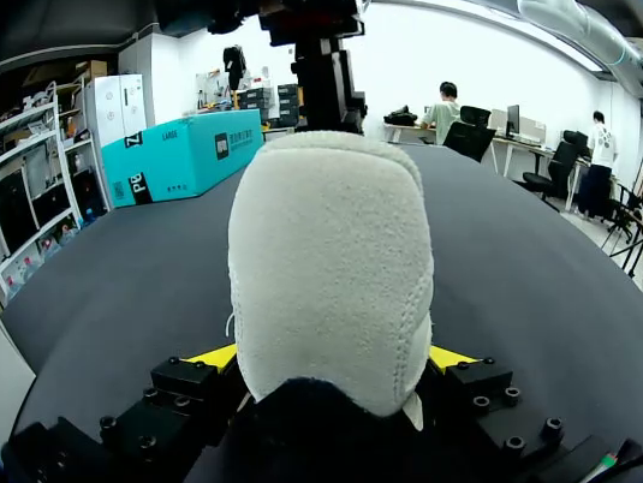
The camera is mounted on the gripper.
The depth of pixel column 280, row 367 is 64 mm.
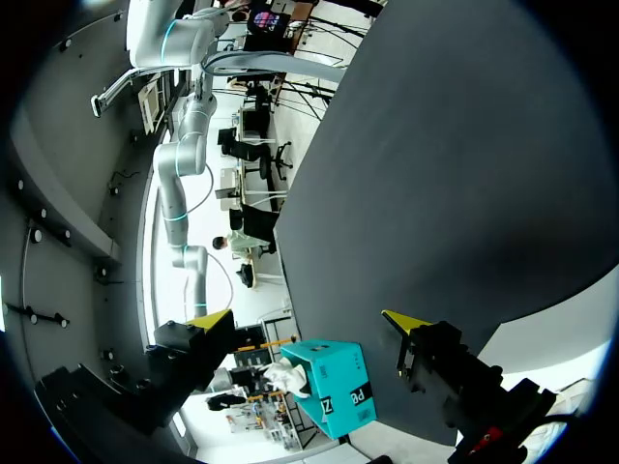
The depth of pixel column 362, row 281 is 500 mm.
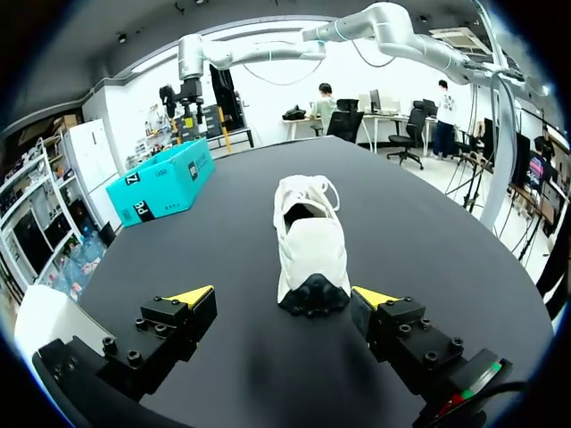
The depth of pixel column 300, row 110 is 2520 mm.
